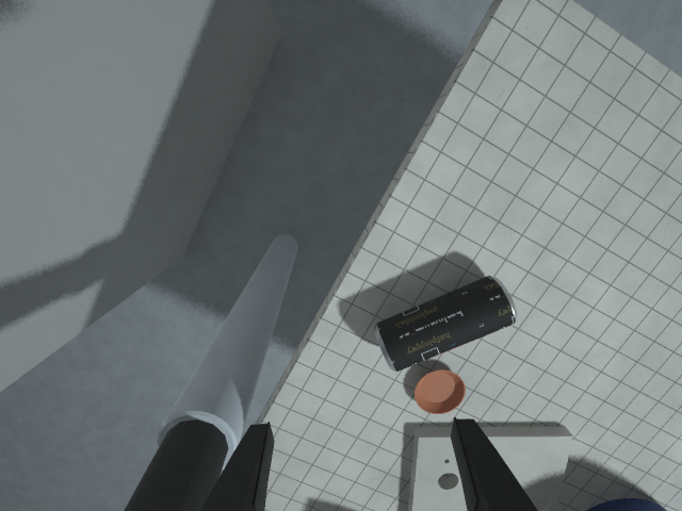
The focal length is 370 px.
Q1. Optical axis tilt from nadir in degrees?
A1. 16°

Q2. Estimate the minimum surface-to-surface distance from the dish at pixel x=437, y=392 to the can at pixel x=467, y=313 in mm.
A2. 34 millimetres

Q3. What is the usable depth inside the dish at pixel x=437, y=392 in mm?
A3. 9 millimetres

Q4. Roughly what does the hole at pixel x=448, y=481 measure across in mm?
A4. 25 millimetres

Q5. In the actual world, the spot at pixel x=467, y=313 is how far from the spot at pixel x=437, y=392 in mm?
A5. 129 millimetres

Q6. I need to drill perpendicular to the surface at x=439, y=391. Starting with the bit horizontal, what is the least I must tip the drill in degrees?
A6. 90°

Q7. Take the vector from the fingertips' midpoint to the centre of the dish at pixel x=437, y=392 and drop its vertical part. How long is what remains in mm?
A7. 220 millimetres

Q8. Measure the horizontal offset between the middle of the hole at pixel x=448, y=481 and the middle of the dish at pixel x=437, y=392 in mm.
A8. 123 millimetres

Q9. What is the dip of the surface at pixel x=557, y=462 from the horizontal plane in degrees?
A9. 0°

